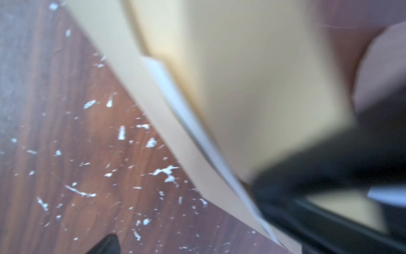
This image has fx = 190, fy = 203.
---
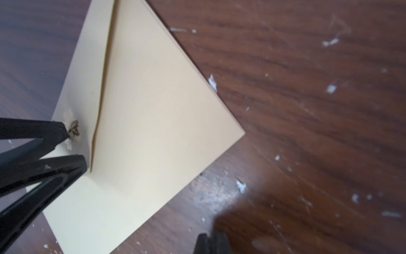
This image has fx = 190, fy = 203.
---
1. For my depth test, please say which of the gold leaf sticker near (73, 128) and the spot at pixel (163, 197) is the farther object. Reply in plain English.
Between the gold leaf sticker near (73, 128) and the spot at pixel (163, 197), the more distant from the lens is the gold leaf sticker near (73, 128).
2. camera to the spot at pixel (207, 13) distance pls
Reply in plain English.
The camera is separated from the spot at pixel (207, 13) by 3.6 in.
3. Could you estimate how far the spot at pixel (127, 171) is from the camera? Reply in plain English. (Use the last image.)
The distance from the camera to the spot at pixel (127, 171) is 4.7 in.
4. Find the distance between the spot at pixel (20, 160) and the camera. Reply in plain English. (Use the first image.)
Measured from the camera, the spot at pixel (20, 160) is 5.9 in away.
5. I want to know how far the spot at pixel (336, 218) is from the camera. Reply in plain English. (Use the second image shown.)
The depth of the spot at pixel (336, 218) is 3.0 in.
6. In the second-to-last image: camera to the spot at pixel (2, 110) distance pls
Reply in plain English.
From the lens, the spot at pixel (2, 110) is about 5.4 in away.
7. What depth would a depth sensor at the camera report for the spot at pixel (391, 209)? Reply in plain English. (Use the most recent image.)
The camera sees the spot at pixel (391, 209) at a depth of 2.7 in.
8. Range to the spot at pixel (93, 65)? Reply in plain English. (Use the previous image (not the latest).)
Seen from the camera, the spot at pixel (93, 65) lies at a depth of 6.4 in.
